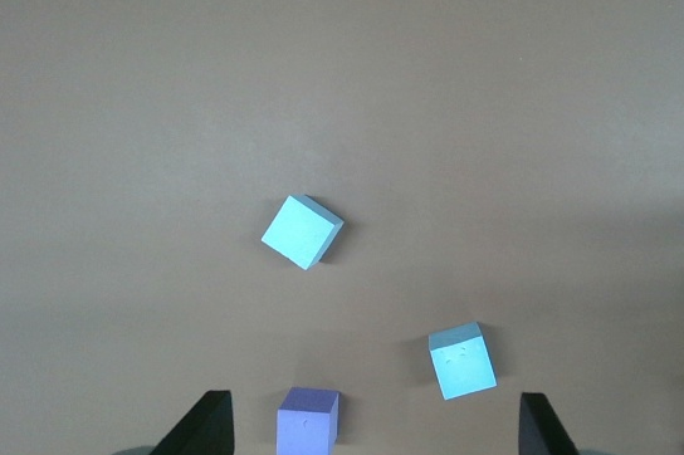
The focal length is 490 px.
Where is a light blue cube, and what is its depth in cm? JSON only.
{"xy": [303, 230], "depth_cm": 52.6}
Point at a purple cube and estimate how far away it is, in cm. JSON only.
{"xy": [308, 410], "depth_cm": 55.4}
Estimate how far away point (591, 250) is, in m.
0.577
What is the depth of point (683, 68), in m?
0.552
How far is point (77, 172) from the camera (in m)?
0.590
